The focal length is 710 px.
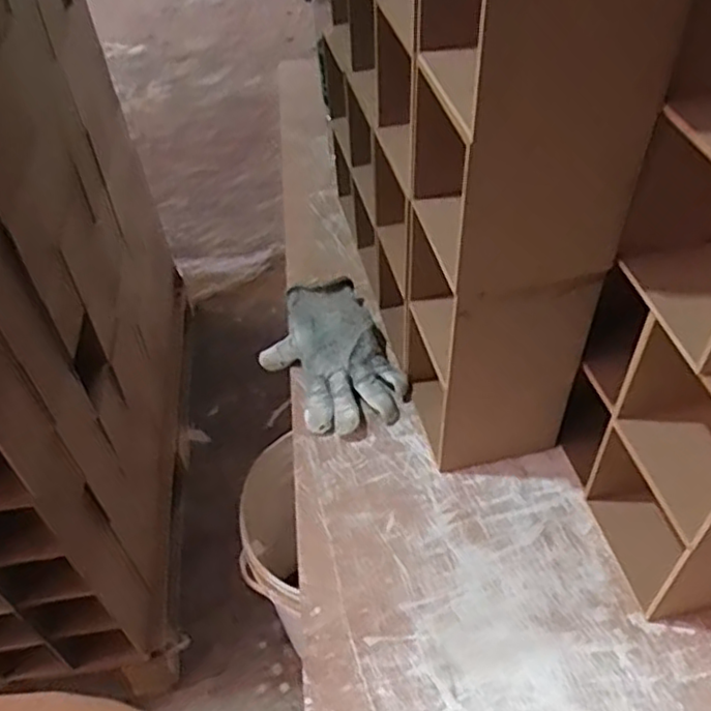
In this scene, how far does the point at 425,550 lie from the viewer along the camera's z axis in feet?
1.926

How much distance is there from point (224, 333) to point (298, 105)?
970 mm

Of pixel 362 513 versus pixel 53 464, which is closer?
pixel 362 513

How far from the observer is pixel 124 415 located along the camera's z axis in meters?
1.136

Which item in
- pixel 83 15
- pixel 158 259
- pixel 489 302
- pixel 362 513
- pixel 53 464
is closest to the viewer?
pixel 489 302

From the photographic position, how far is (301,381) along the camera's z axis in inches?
27.68

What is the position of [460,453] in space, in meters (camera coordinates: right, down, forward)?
(0.091, 0.086, 0.622)

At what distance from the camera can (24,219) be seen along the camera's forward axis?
2.802 ft

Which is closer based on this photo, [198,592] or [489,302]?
[489,302]

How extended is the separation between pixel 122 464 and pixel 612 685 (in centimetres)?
81.6

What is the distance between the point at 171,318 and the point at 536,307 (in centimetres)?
124.7

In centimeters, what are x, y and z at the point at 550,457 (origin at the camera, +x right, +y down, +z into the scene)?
(17.5, 9.2, 64.4)

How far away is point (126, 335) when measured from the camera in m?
1.167

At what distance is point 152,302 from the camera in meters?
1.507

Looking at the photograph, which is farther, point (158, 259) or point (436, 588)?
point (158, 259)

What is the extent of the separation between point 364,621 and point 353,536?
7.3cm

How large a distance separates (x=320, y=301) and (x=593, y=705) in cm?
44.4

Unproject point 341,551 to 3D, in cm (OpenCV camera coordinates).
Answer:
(-1.2, 16.2, 58.7)

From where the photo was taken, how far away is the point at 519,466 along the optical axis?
63.9 cm

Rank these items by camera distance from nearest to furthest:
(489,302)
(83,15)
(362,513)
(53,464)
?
(489,302) < (362,513) < (53,464) < (83,15)

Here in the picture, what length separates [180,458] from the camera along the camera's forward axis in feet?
4.858

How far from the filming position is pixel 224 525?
141.2 centimetres

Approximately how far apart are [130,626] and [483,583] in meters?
0.681
